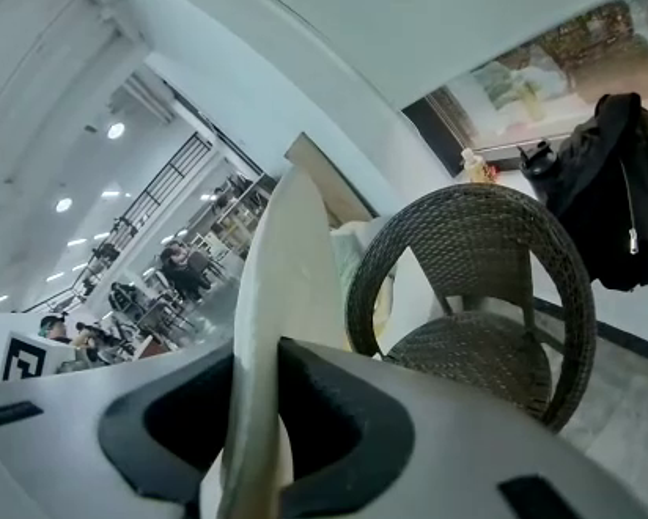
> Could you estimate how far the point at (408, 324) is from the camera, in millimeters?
824
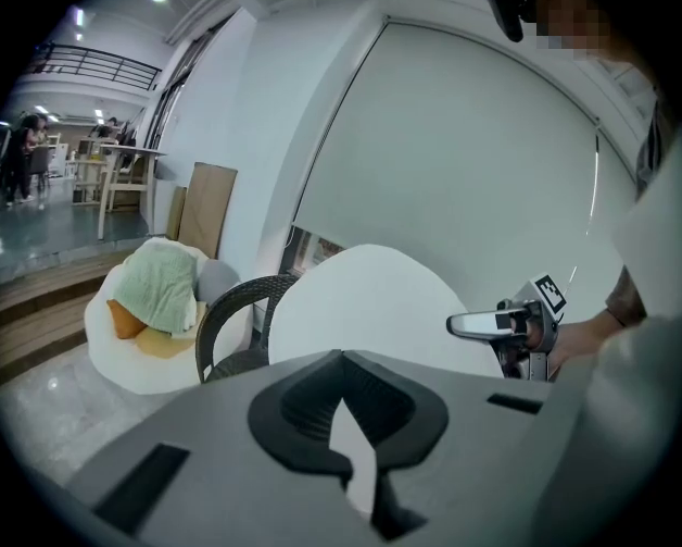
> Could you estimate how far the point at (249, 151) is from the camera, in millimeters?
745
